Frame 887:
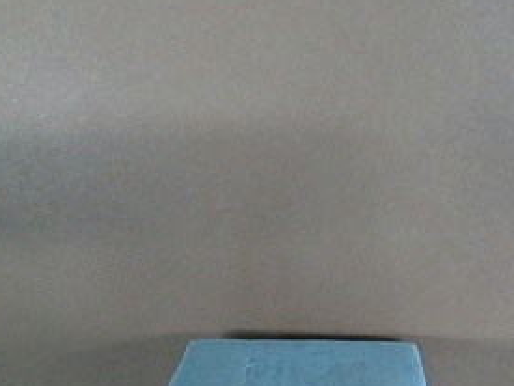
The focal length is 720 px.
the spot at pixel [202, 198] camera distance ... 0.202 metres
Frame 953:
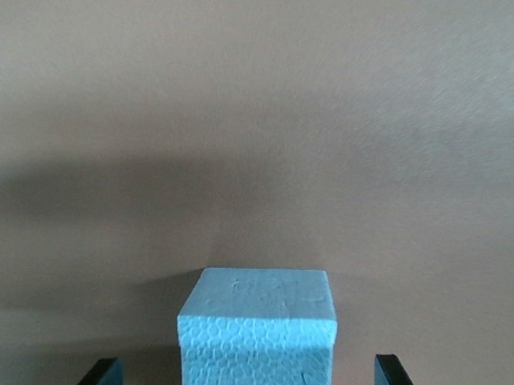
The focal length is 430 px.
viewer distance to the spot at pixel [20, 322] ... 0.228 metres
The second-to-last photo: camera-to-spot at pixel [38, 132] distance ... 0.208 metres
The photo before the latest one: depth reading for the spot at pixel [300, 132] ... 0.196 metres
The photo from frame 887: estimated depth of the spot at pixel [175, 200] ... 0.204 metres
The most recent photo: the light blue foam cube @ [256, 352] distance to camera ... 0.154 metres
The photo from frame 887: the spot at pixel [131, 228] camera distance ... 0.206 metres
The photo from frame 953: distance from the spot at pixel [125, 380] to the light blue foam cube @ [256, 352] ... 0.107 metres
